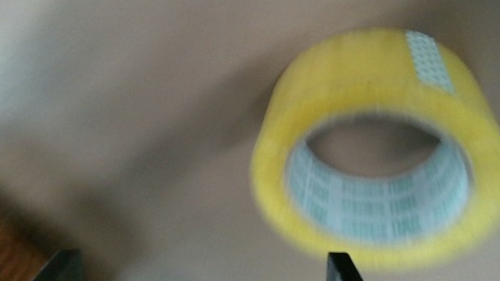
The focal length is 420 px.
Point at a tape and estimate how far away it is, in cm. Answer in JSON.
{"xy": [412, 218], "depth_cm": 20.9}
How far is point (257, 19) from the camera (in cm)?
21.6
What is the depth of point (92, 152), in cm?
30.1
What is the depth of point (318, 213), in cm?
21.5
